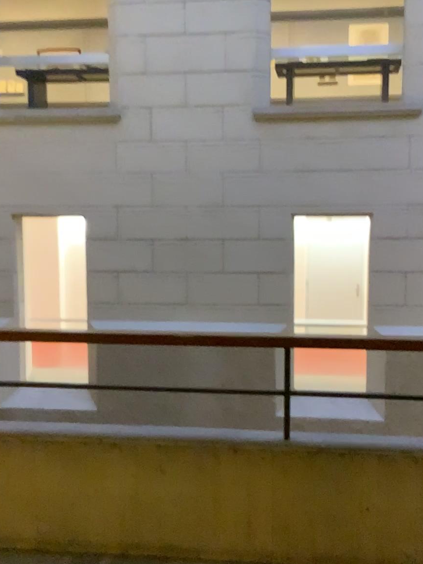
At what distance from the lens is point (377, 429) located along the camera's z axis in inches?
123

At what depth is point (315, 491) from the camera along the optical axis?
3.14 meters

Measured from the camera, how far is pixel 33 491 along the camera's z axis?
3329 millimetres

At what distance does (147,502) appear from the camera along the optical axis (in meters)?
3.25

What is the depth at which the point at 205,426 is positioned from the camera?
321cm

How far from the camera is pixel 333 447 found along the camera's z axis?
3.12 meters

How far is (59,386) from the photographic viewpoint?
341 cm

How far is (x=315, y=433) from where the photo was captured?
10.3 ft
